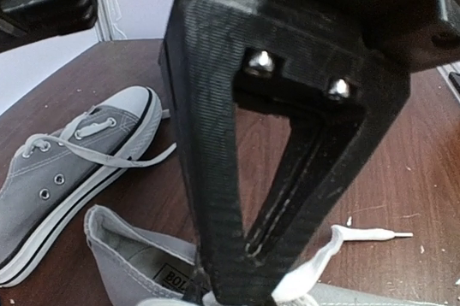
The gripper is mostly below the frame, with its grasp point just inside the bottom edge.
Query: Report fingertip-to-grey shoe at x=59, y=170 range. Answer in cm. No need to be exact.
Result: About 17 centimetres.
